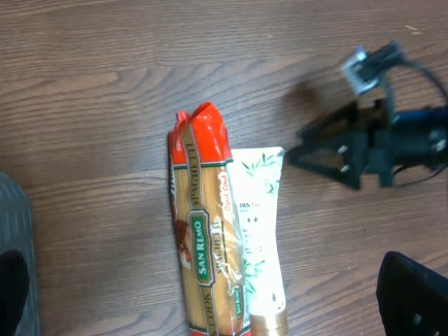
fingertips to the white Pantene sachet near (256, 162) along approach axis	27 cm.
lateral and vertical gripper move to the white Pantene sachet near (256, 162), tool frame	7 cm right, 11 cm down.
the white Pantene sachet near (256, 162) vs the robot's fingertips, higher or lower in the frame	Higher.
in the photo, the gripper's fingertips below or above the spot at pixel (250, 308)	Above.
